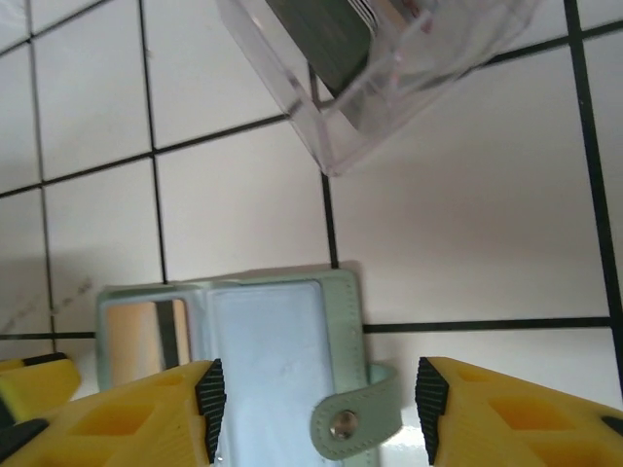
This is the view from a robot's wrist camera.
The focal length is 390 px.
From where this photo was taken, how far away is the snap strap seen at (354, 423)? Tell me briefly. I'd estimate 5.2 in.
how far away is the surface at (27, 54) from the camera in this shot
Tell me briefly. I'd estimate 10.2 in.
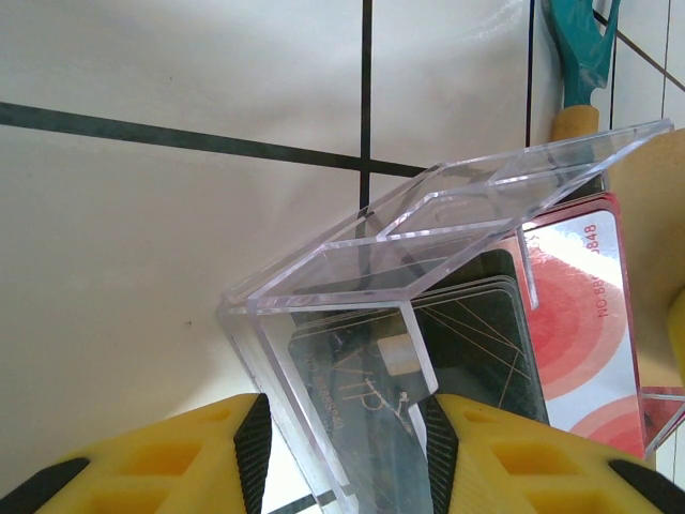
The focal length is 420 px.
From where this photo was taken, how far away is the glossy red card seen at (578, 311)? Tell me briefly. I'd estimate 4.4 in.
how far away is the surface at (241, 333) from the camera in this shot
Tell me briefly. I'd estimate 4.3 in.
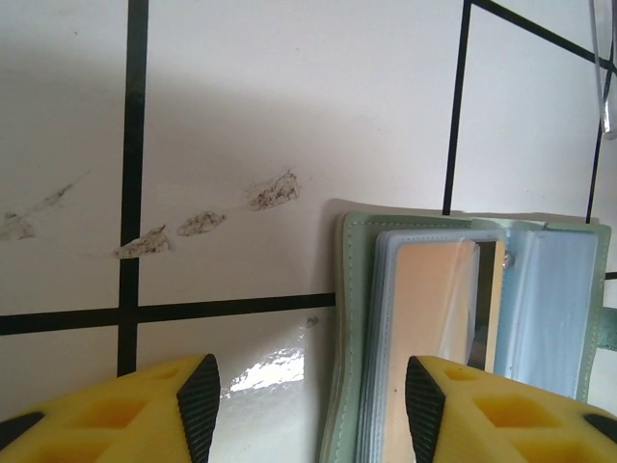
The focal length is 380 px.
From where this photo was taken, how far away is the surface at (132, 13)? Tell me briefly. I'd estimate 3.1 in.
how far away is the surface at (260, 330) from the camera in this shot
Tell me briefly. I'd estimate 4.0 in.
